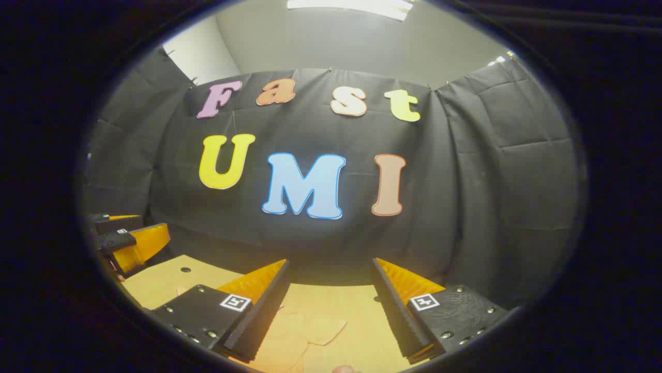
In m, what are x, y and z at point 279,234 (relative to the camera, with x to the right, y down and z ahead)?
(-0.222, 0.210, 0.663)

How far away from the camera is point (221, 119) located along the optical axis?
2.355 ft

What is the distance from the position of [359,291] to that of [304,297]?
0.765 feet

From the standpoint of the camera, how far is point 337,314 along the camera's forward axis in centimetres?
41.8

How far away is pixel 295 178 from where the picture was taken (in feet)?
2.302

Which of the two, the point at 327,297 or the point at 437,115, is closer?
the point at 327,297

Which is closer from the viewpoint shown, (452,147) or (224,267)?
(224,267)

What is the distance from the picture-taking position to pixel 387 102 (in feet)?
2.553

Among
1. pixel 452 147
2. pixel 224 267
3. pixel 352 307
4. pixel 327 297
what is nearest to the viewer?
pixel 352 307

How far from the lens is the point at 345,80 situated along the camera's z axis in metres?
0.817

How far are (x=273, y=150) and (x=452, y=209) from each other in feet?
2.982

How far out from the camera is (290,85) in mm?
791

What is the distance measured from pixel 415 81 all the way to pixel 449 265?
1.369 meters

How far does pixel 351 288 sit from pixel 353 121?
2.921ft

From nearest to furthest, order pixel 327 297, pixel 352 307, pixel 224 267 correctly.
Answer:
1. pixel 352 307
2. pixel 327 297
3. pixel 224 267

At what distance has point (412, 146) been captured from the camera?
726 millimetres

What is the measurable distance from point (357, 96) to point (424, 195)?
2.285 feet

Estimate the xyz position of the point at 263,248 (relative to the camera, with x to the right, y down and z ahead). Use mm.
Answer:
(-300, 287, 647)

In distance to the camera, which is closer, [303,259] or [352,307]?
[352,307]

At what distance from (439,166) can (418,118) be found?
333mm

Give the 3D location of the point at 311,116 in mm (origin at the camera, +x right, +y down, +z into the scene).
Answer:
(-103, -424, 755)

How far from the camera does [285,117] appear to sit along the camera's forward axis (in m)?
0.751

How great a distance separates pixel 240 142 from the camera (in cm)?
70.6
